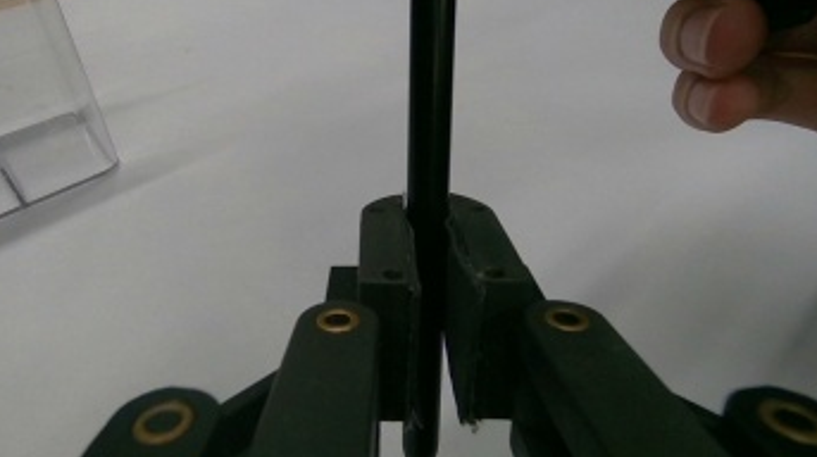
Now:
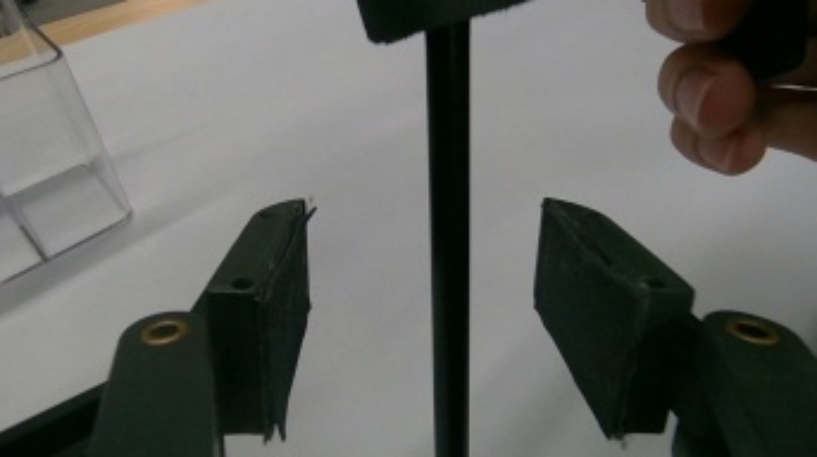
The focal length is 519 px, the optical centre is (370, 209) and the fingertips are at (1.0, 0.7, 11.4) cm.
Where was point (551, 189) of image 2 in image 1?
[552, 166]
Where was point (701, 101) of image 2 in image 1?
[707, 34]
